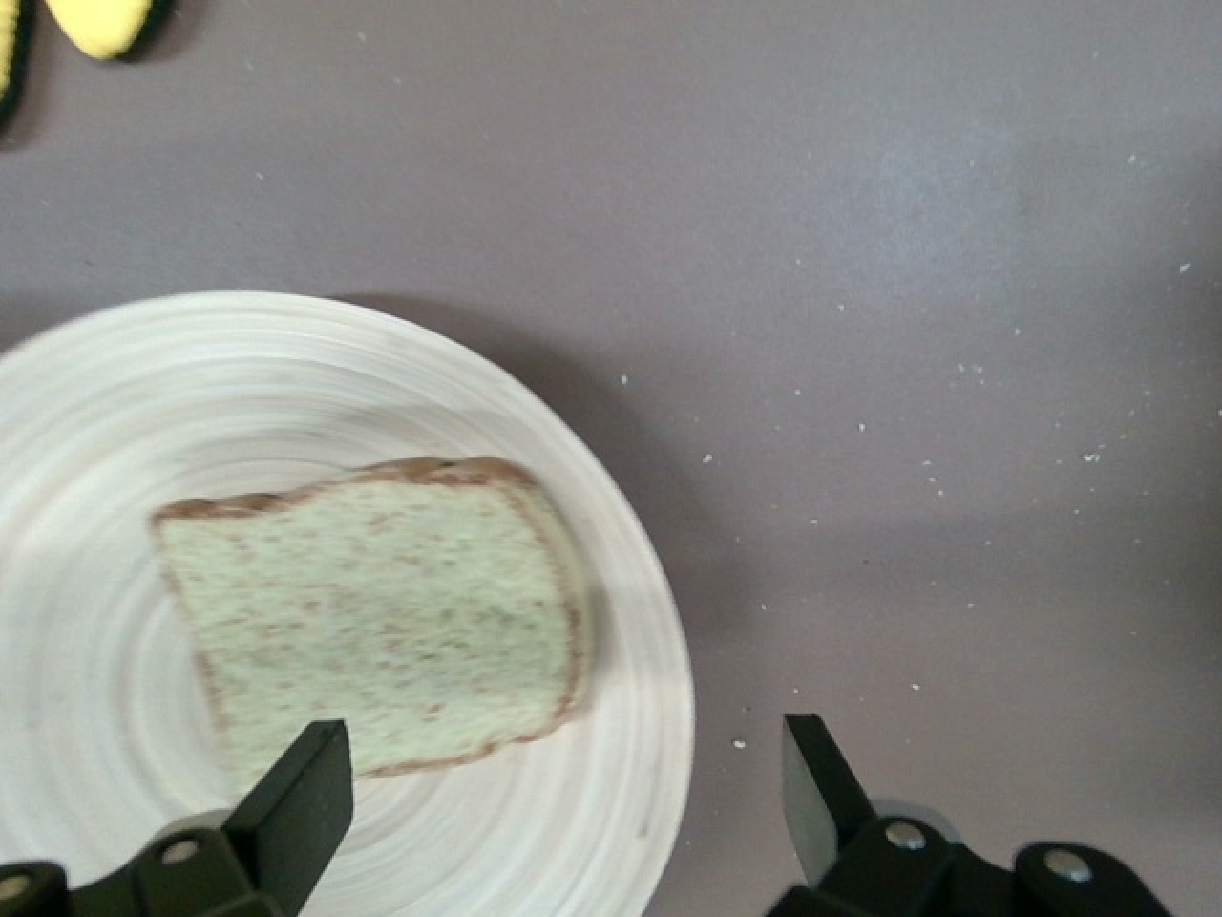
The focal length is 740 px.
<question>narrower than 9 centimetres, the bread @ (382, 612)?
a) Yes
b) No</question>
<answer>b) No</answer>
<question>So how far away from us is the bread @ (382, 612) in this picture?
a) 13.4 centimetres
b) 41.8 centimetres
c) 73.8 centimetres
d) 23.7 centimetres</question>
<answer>d) 23.7 centimetres</answer>
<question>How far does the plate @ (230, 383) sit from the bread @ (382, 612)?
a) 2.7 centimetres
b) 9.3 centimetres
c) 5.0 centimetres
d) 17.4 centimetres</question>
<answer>b) 9.3 centimetres</answer>
